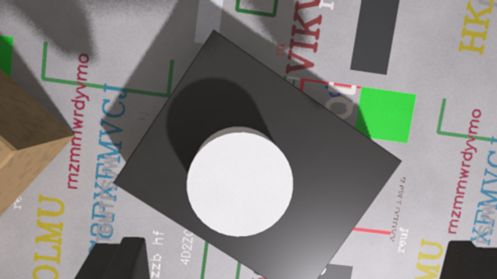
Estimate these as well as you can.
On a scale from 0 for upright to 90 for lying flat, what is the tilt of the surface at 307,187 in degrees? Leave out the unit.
90

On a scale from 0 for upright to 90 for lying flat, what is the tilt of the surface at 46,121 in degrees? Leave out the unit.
0

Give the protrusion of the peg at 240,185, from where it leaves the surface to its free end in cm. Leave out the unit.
2.0

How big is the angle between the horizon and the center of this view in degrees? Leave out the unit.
83

